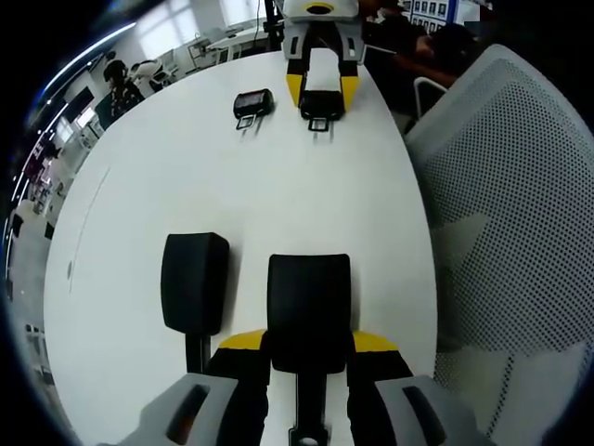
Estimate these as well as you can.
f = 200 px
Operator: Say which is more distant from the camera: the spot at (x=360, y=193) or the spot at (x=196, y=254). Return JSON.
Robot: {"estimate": "spot at (x=360, y=193)"}
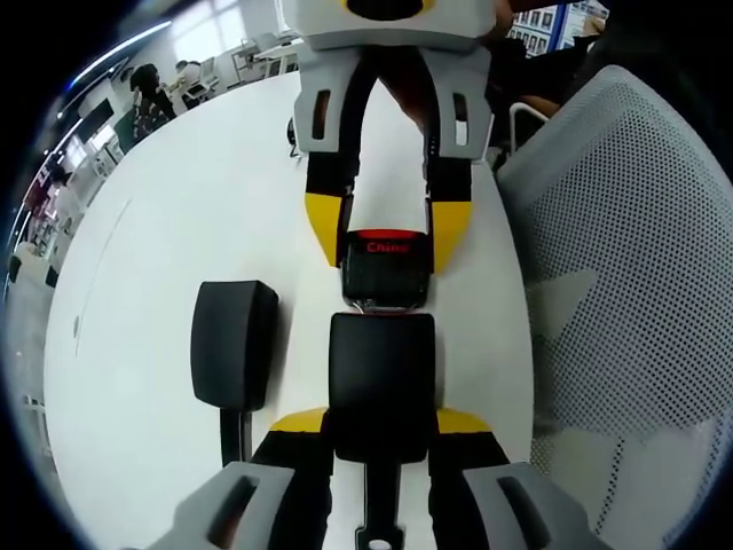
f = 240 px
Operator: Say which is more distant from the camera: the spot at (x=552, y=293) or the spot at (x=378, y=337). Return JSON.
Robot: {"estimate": "spot at (x=552, y=293)"}
